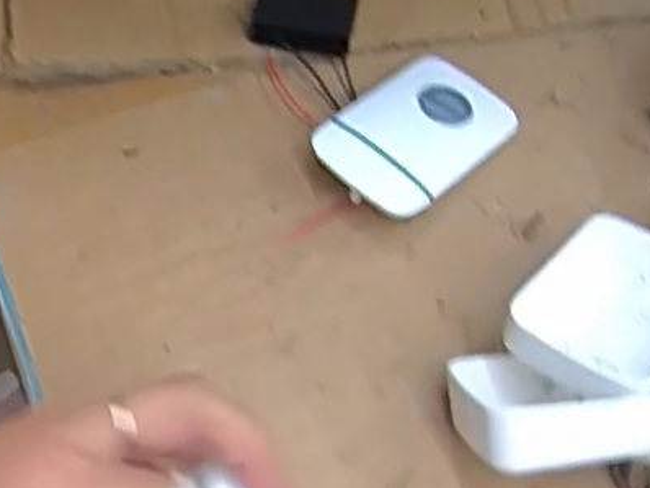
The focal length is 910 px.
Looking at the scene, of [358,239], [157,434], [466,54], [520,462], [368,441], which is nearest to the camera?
[157,434]

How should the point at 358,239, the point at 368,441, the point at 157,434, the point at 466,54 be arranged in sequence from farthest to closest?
the point at 466,54
the point at 358,239
the point at 368,441
the point at 157,434

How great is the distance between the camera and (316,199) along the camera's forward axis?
0.41 meters

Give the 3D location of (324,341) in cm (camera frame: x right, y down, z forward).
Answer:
(0.0, 4.1, 38.1)

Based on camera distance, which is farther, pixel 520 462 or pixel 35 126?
pixel 35 126

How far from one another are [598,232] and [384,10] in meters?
0.16

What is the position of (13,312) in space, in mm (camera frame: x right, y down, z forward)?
(-132, 29, 377)

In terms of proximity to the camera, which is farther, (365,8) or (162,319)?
(365,8)

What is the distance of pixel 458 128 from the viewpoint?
41.7 centimetres

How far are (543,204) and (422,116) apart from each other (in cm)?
7.0

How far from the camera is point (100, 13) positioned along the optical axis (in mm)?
437

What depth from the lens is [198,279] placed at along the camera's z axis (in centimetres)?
38.8

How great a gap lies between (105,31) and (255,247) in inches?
5.27

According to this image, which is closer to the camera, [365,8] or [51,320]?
[51,320]

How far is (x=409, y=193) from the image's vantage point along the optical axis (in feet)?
1.29

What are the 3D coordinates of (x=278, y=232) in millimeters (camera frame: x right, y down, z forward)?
(-21, -5, 404)

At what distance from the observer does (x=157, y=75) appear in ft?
1.42

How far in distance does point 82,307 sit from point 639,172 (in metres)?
0.27

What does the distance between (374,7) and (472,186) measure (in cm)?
10.8

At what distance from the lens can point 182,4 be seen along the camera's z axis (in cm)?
44.8

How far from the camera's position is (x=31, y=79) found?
1.370ft

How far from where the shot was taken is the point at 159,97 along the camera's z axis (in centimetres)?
43.0

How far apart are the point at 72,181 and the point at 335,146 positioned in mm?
120
